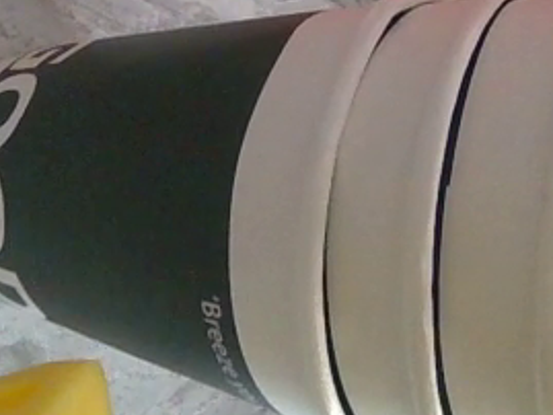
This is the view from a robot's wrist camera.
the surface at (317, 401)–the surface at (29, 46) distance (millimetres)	129
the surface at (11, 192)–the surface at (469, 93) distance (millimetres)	94
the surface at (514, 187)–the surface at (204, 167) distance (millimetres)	49
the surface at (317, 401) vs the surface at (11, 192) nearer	surface at (317, 401)
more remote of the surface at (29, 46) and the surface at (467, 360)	surface at (29, 46)
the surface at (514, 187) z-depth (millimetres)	102
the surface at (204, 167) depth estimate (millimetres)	128
